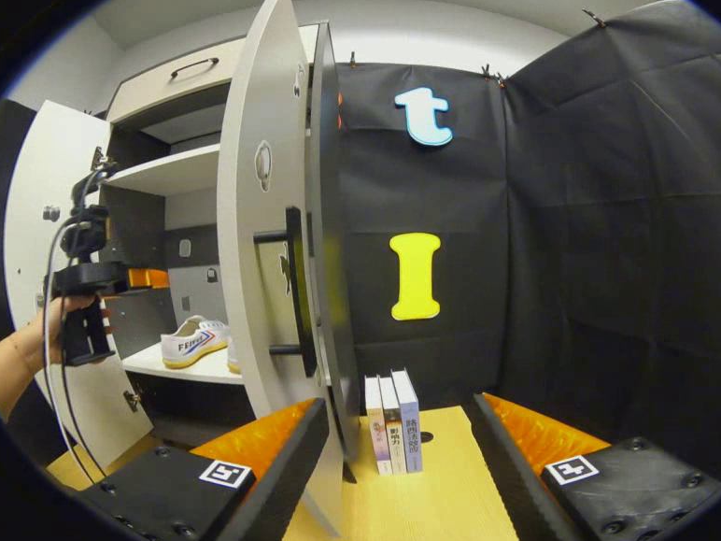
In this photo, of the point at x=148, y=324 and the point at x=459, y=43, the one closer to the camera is the point at x=148, y=324.
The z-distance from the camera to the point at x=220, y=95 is 18 inches.
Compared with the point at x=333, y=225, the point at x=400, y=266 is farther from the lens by 17 inches.
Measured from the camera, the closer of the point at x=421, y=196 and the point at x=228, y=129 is the point at x=228, y=129.
